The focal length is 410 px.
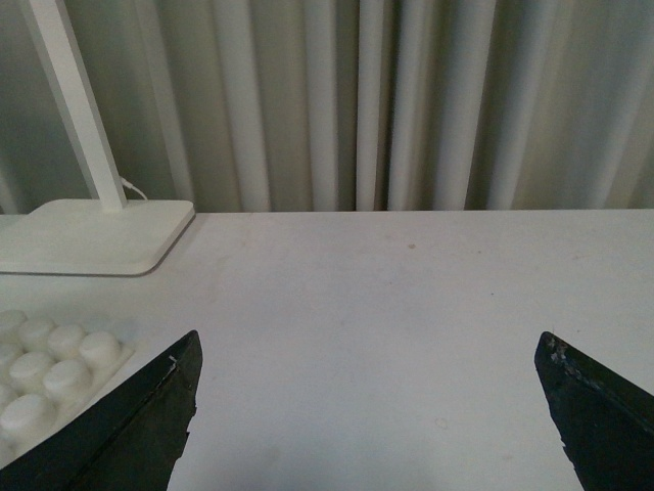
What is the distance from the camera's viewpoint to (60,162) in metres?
0.606

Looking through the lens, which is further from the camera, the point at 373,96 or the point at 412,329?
the point at 373,96

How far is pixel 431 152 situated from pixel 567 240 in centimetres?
21.5

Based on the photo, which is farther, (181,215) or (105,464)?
(181,215)

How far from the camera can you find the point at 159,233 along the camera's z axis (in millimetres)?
498

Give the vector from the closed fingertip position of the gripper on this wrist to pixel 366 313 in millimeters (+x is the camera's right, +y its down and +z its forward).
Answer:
(30, 38, 292)

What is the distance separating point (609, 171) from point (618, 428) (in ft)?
2.009

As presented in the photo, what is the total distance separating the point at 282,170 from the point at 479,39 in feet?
1.029

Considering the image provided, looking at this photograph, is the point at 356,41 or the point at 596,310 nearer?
the point at 596,310

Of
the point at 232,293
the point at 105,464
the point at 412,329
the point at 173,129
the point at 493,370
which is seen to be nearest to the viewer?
the point at 105,464

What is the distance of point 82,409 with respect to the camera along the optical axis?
0.978 ft

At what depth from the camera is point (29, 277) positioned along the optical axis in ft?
1.488

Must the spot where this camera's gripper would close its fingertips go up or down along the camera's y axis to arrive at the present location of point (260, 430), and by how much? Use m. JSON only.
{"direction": "down", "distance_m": 0.104}

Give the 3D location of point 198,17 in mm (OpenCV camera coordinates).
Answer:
(-162, -292, 507)

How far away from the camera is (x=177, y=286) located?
436 mm

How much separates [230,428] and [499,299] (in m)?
0.280

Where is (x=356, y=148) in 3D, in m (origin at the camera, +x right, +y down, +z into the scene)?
(0.042, -0.149, 0.597)

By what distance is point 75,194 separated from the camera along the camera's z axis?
2.077ft

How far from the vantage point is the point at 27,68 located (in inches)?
21.15

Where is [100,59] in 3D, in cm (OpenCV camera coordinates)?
(-30.2, -25.4, 53.8)

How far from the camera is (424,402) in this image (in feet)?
0.993

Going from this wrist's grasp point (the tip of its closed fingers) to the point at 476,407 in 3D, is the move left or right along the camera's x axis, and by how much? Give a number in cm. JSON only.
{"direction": "right", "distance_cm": 10.2}

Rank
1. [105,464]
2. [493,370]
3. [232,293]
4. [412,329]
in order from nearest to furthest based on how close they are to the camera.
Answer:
1. [105,464]
2. [493,370]
3. [412,329]
4. [232,293]

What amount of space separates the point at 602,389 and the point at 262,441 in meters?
0.247

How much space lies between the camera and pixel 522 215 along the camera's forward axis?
1.855 ft

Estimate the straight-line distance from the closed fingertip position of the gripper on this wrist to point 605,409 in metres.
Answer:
0.051

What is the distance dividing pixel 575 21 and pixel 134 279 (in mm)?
600
